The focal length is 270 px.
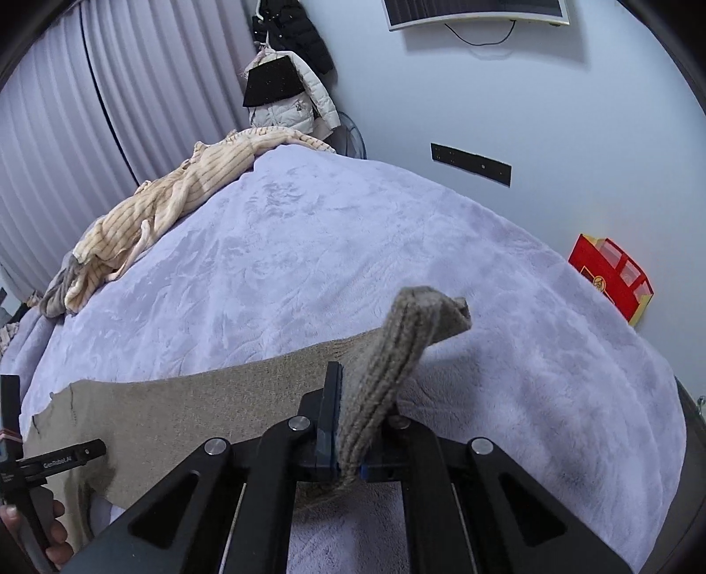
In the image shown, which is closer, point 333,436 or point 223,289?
point 333,436

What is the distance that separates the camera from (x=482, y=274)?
0.586ft

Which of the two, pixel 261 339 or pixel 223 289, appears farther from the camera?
pixel 223 289

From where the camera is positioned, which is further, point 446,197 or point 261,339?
point 446,197

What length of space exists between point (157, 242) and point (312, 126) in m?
1.32

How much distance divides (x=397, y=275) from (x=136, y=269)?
1.524ft

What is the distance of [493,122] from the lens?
70.8 centimetres

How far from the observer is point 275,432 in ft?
0.24

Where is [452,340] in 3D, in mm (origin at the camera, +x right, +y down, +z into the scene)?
(65, 24, 155)

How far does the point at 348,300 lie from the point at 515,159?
95.0 cm

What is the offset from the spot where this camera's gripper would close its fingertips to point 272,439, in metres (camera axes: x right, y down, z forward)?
(-0.023, 0.004, -0.059)

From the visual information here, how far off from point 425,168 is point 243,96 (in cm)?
124.1

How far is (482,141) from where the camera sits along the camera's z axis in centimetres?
80.7

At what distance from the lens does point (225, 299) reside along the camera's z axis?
0.25 meters

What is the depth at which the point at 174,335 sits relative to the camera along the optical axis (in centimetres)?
24.7

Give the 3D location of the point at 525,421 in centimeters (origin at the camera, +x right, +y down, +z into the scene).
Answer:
(9.5, 6.3, 11.1)

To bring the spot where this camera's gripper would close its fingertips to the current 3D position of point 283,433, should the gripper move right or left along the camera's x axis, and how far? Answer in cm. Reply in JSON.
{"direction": "left", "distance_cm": 2.0}

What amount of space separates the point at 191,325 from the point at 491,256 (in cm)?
28.5

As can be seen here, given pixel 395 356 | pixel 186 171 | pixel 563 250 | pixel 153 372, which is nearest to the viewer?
pixel 395 356

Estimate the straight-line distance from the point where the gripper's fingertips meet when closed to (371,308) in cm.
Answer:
7.0

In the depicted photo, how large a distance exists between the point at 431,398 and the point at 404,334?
91mm

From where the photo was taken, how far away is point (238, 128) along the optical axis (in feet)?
4.57

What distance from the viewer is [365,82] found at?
1.09m

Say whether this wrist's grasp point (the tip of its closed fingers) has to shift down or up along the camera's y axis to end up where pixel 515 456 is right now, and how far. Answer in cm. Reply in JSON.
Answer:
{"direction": "down", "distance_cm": 4.2}

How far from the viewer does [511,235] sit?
0.694 feet

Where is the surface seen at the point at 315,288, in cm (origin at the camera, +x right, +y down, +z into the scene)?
(-2.5, -1.1, 22.0)

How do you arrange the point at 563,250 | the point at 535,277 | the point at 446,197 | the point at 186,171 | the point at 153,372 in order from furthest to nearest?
the point at 563,250 > the point at 186,171 > the point at 446,197 > the point at 153,372 > the point at 535,277
